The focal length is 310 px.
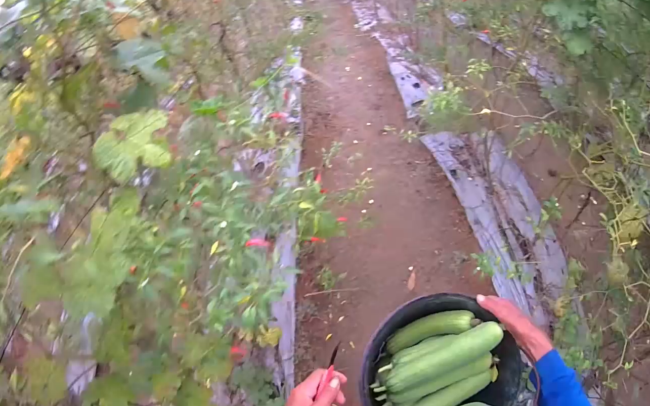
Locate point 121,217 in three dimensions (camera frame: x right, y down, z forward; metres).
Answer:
(-0.344, 0.014, 0.448)

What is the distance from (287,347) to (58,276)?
3.641 feet

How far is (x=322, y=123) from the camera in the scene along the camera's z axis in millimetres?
2575

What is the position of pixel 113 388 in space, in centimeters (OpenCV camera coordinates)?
(-39.9, 34.0, 40.7)

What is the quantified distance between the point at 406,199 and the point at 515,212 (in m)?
0.698

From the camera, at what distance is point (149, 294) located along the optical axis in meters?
0.418

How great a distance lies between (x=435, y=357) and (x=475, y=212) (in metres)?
1.359

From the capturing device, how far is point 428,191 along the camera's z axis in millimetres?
1884

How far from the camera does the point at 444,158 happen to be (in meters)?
1.960

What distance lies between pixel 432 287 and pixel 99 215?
1490mm

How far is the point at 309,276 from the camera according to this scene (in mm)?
1598

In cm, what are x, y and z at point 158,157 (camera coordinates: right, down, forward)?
(-27.0, -8.2, 45.7)

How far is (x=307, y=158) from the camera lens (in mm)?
2231

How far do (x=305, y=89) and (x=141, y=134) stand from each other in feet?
8.567

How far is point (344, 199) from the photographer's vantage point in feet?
3.576

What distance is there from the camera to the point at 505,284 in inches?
51.88

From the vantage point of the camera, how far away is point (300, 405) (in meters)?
0.371
